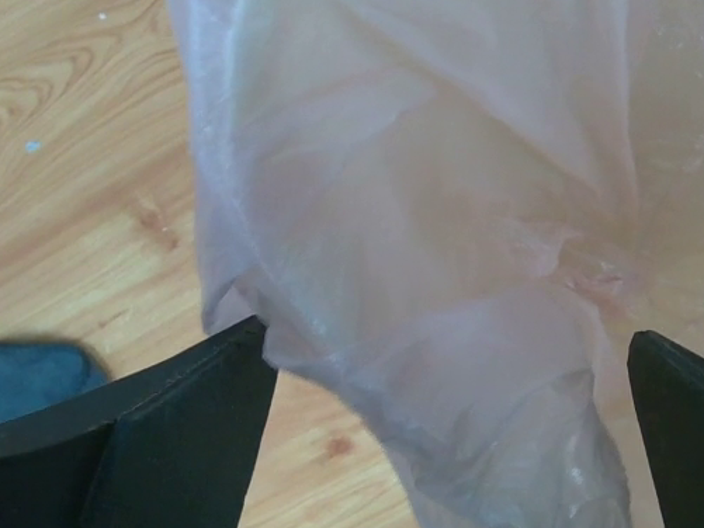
Prompt: Based on this photo, what's the distance between the spot at pixel x=263, y=514 and the spot at pixel x=121, y=407?
Options: 333 mm | 684 mm
Response: 333 mm

Prompt: What's the z-distance of the spot at pixel x=121, y=407 from the camera?
Options: 94 mm | 150 mm
Response: 94 mm

Prompt: Tell me the distance from the viewpoint to the spot at pixel x=135, y=443.
Options: 31 mm | 153 mm | 90 mm | 53 mm
Response: 90 mm

Prompt: Give the depth of the spot at pixel x=263, y=514 relative to the camera.
Options: 396 mm | 107 mm | 206 mm
Response: 396 mm

Prompt: Looking at this photo, is the spot at pixel x=141, y=327 farther from the camera than the spot at pixel x=589, y=240?
Options: Yes | No
Response: Yes

